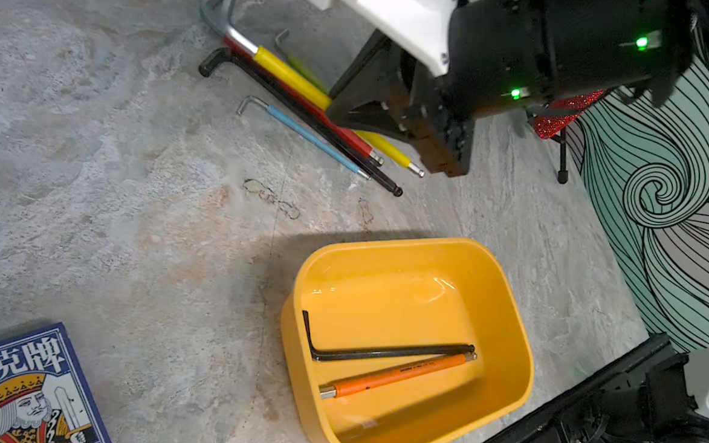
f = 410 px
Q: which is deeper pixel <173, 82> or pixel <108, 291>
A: pixel <173, 82>
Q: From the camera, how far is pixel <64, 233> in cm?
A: approx. 30.4 cm
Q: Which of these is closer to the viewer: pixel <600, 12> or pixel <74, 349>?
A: pixel <600, 12>
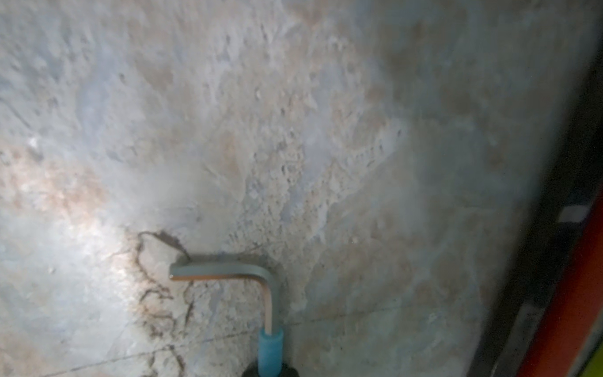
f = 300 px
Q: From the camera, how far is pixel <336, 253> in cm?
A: approx. 8.5 cm
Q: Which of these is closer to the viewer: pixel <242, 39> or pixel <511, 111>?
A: pixel <242, 39>
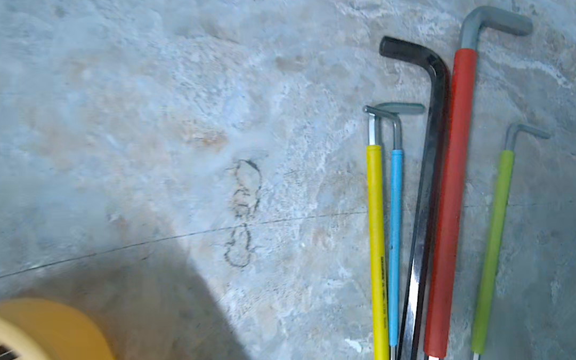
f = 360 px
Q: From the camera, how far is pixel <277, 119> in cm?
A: approx. 21.6 cm
